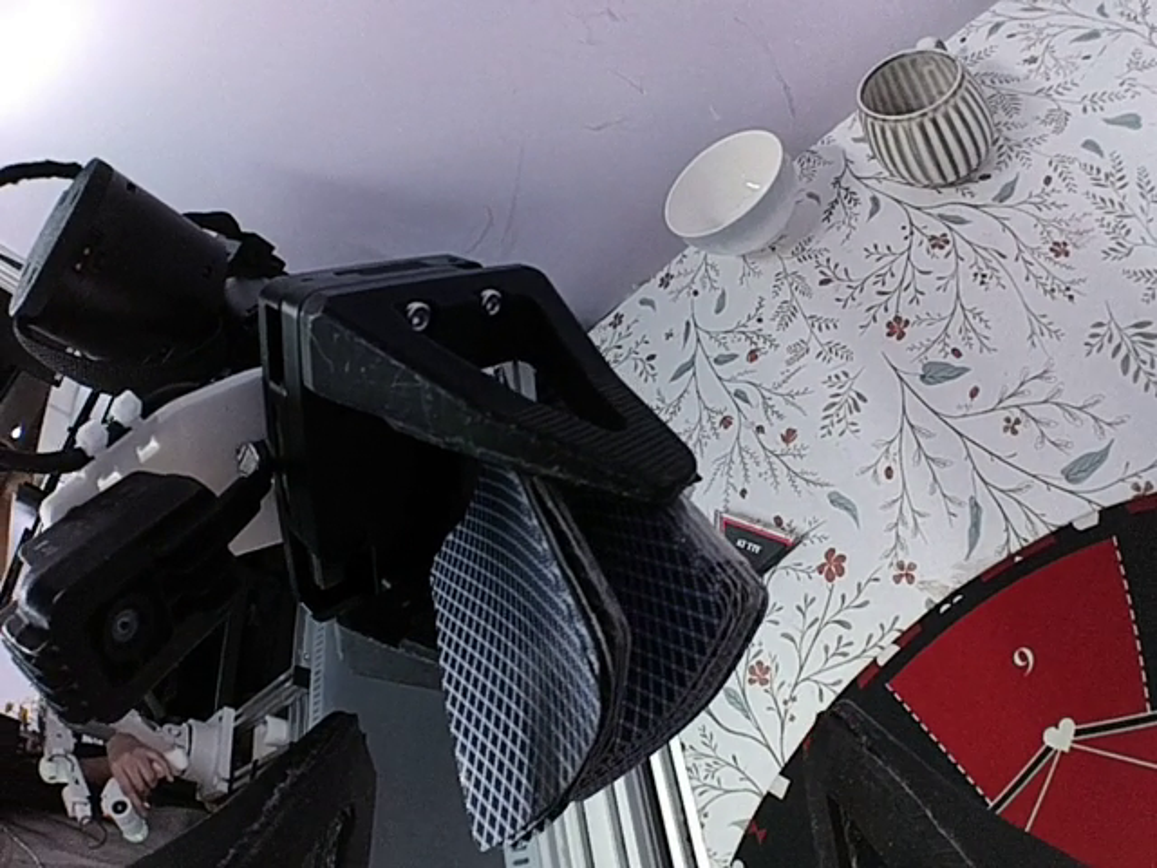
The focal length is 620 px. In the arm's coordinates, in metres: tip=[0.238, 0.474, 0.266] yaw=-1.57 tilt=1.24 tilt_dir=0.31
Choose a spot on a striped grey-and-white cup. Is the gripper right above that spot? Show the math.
Striped grey-and-white cup: at (926, 116)
Where the gripper would land: (589, 746)
Error right in the image: about 0.158 m
Error up in the image: about 0.344 m
Image right, in the arm's axes = (cos(yaw), sin(yaw)) = (cos(-1.57), sin(-1.57)) = (0.001, -1.000)
Image up, in the arm's axes = (-sin(yaw), cos(yaw)) = (1.000, 0.001)
Move = error right * image right + error up * image up = 0.158 * (0.001, -1.000) + 0.344 * (1.000, 0.001) = (0.344, -0.158) m
Goal = tip + move = (0.238, 0.474) + (0.344, -0.158) = (0.582, 0.316) m
Distance to move = sqrt(0.344^2 + (-0.158)^2) = 0.379 m
Lined up (within 0.02 m)? 0.379 >= 0.02, so no
